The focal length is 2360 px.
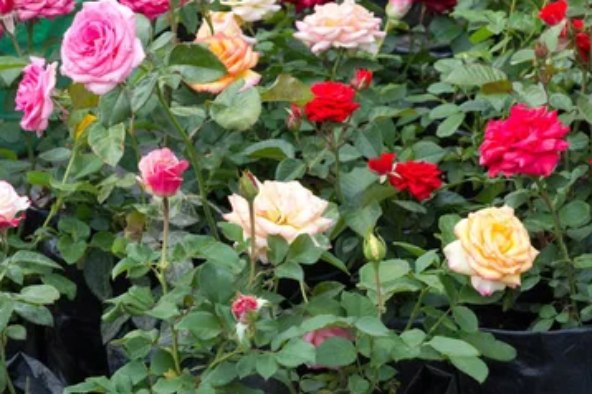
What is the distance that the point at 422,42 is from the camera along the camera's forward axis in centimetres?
437

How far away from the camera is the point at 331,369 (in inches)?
120

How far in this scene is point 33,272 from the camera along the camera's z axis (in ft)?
10.6

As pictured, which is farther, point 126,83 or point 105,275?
point 105,275

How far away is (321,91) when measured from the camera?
3.22m

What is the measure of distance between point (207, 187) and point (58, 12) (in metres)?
0.42

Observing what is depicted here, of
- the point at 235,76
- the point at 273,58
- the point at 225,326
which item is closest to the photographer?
the point at 225,326

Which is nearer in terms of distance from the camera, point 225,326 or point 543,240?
point 225,326

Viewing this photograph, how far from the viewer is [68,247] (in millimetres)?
3456

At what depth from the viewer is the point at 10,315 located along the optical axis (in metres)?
3.12

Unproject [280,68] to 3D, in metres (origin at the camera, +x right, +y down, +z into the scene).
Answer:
(-0.03, -0.21, 3.91)

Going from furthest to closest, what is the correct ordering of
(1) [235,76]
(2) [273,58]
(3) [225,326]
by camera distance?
(2) [273,58] → (1) [235,76] → (3) [225,326]

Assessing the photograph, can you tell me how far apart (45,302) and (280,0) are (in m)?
1.27

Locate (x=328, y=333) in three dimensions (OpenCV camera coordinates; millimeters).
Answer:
(40, 169, 2917)

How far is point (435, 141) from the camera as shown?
4.00m

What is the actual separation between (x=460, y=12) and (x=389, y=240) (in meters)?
0.55

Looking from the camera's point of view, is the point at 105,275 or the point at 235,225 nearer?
the point at 235,225

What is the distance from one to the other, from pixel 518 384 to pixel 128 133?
25.8 inches

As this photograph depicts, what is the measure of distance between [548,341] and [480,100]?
56 centimetres

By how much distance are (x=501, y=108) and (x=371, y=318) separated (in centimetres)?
88

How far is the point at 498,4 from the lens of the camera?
4.22 meters

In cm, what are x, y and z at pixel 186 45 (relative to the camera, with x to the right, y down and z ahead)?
(-13, -18, 288)

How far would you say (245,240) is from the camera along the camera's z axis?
9.43ft
